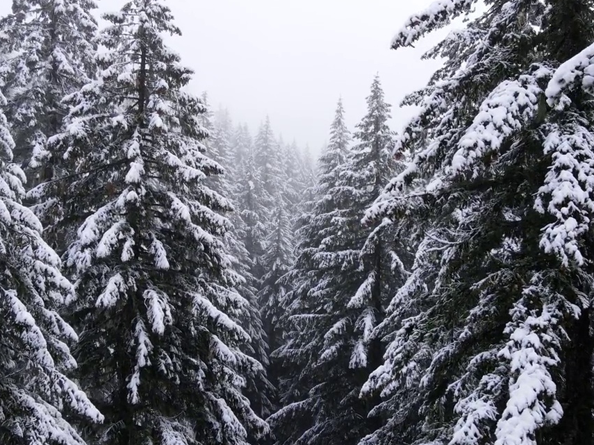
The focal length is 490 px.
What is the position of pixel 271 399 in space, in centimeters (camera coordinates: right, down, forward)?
(-139, 970, 2696)

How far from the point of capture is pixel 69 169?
13.0 meters

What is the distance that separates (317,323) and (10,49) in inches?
575

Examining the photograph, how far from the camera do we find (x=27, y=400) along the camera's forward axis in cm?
923

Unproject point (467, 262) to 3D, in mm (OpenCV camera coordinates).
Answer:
(2286, 538, 6659)

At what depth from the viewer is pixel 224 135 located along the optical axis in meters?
51.1

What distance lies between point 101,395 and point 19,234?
7.16 meters

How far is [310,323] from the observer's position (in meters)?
18.9

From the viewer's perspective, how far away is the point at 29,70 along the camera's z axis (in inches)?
609

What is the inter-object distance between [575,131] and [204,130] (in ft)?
30.0

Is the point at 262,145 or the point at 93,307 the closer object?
the point at 93,307

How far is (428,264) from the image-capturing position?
363 inches

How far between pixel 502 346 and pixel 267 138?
39131mm

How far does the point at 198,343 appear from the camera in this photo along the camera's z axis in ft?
39.9

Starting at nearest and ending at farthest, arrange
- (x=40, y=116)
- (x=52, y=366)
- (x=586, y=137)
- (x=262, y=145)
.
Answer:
(x=586, y=137)
(x=52, y=366)
(x=40, y=116)
(x=262, y=145)

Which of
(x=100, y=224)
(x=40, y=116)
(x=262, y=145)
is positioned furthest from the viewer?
(x=262, y=145)

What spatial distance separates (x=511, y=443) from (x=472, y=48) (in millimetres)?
5467

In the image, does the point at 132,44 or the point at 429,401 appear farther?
the point at 132,44

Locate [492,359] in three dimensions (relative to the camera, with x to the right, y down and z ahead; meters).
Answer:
(2.32, 1.63, 5.93)

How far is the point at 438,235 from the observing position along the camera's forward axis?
8.92m

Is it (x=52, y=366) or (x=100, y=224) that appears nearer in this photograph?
(x=52, y=366)

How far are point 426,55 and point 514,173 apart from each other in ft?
9.71

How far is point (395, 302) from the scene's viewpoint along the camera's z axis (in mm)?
10091
